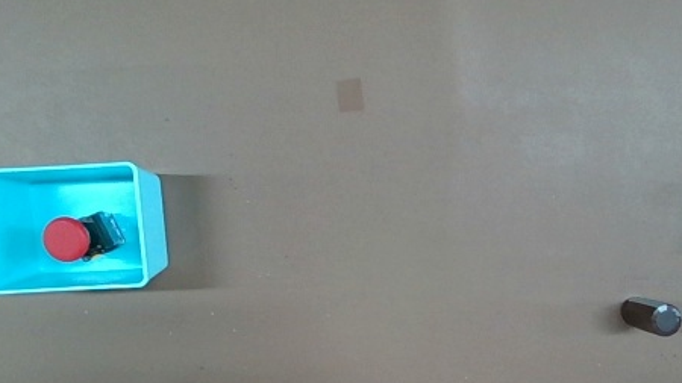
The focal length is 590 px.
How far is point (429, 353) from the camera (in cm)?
59.0
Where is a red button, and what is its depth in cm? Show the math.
Pixel: (65, 235)
Edge pixels: (45, 229), (87, 250)
Size in the image = sqrt((87 - 45)^2 + (250 - 229)^2) = 47 px
Actual size: about 3.9 cm
Depth = focal length * actual size / size in the image = 590 * 3.9 / 47 = 49.0 cm
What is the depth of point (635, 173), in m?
0.57
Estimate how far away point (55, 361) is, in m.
0.59
